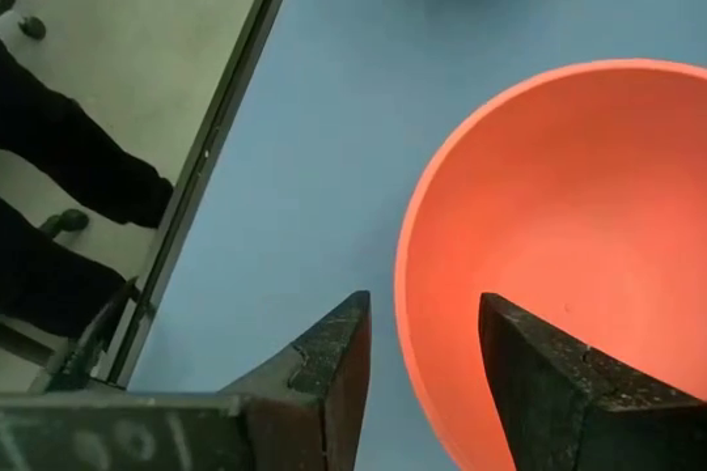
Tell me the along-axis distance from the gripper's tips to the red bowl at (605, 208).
87 mm.
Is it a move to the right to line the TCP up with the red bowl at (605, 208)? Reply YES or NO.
YES.
